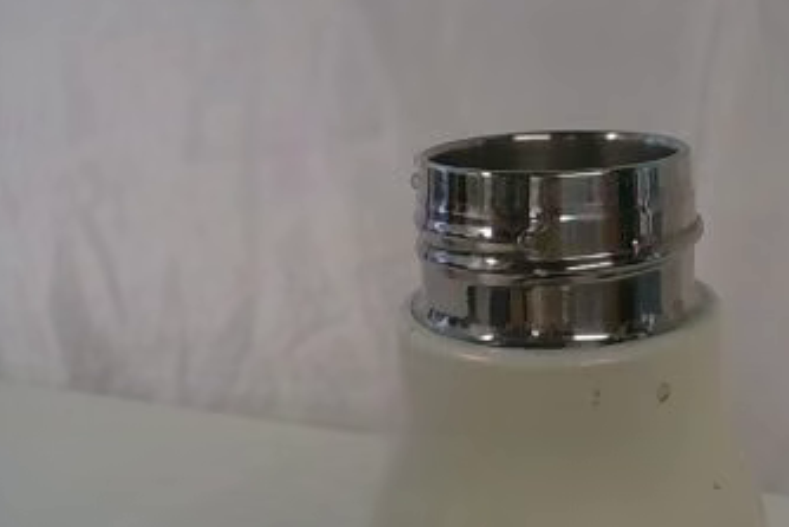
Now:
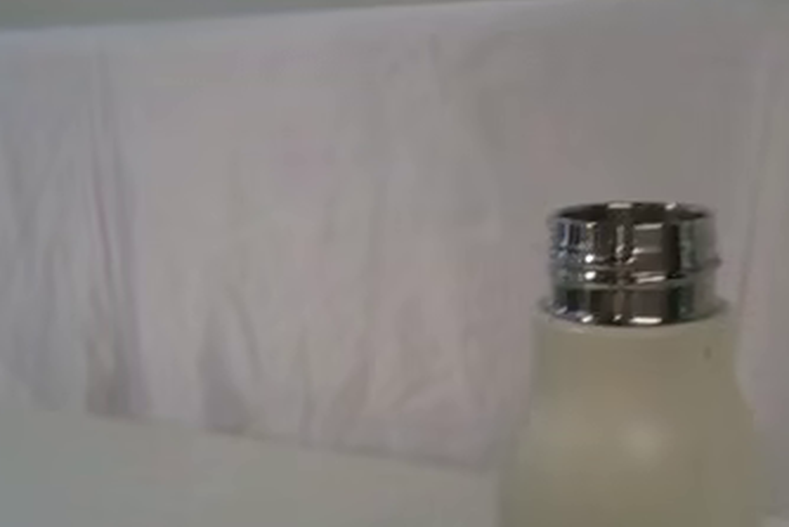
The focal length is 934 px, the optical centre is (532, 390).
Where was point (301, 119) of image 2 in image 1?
[151, 4]
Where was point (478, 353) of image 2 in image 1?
[378, 291]
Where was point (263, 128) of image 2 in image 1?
[105, 16]
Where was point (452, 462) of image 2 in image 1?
[352, 415]
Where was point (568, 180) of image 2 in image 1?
[480, 85]
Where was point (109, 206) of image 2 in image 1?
out of view
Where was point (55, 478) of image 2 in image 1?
out of view
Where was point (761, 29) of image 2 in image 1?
out of view
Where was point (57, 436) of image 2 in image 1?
out of view
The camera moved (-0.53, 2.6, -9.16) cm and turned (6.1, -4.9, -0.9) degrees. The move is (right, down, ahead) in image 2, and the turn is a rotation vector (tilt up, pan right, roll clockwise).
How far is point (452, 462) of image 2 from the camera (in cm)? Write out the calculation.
Same point in image 1: (352, 415)
Lens distortion: small
Without the rotation = (352, 415) rotated by (-6.1, 4.9, 0.9) degrees = (431, 512)
Parallax in y = 512 - 462 = 50 px
Pixels from centre = 512 - 390 = 122 px
Depth = (focal length * move down - pixels from centre * move ahead) / parallax = (934 * 2.6 - 122 * (-9.16)) / 50 = (2428.4 - (-1117.52)) / 50 = 3545.92 / 50 = 70.9 cm
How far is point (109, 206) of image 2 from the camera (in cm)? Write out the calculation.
Same point in image 1: out of view, so can't triangulate
Estimated depth ~ 77.5 cm
